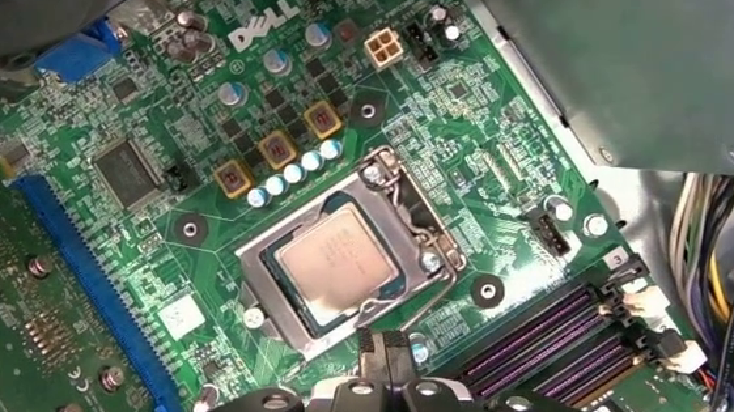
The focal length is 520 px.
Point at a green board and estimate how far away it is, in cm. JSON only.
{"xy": [459, 120], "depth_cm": 18.1}
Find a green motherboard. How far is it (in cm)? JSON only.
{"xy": [157, 153], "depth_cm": 18.3}
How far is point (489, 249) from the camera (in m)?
0.180
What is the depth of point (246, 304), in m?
0.180
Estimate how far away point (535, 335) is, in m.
0.173
